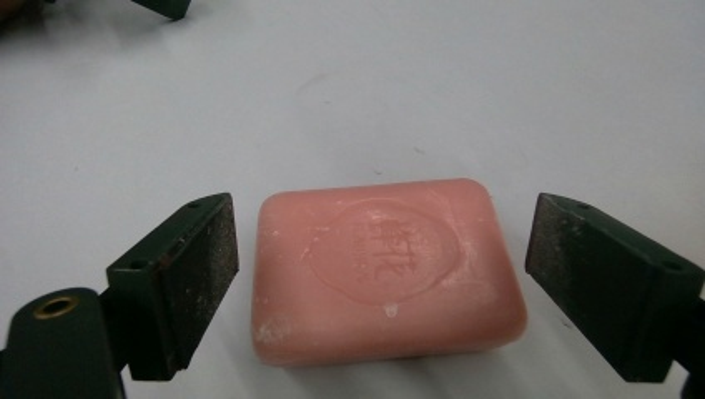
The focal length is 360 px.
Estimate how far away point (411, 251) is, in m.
0.106
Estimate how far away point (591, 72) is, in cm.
18.9
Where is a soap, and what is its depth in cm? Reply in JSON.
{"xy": [384, 278], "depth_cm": 10.3}
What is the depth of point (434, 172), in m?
0.156
